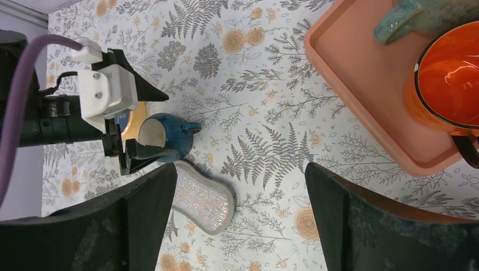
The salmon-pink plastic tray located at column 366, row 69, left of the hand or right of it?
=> right
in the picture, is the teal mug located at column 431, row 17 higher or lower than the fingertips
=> higher
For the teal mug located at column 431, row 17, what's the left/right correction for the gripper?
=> right: 182 millimetres
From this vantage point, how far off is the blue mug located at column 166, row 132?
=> 395 millimetres
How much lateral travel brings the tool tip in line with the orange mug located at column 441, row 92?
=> right: 225 millimetres
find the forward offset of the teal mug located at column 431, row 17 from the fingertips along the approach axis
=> 155 millimetres
